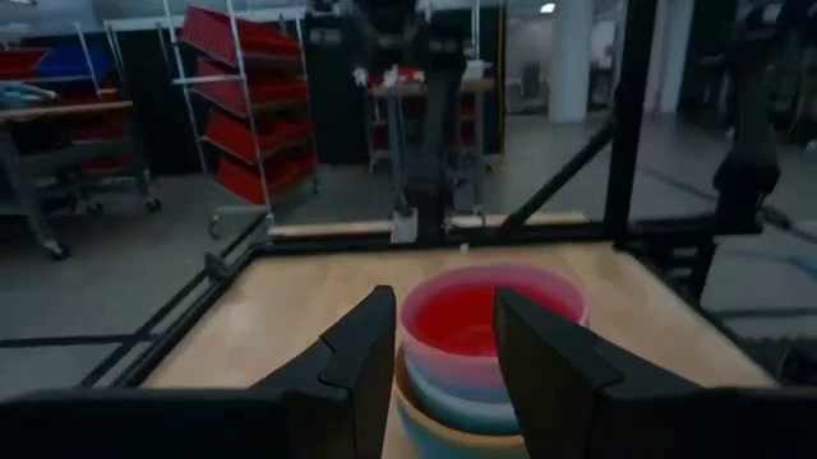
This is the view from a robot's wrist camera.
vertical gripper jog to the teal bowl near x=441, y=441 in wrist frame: 20 centimetres down.
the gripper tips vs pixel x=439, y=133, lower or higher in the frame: Lower.
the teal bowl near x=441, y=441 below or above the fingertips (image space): Below.
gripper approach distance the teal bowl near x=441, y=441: 14 centimetres.
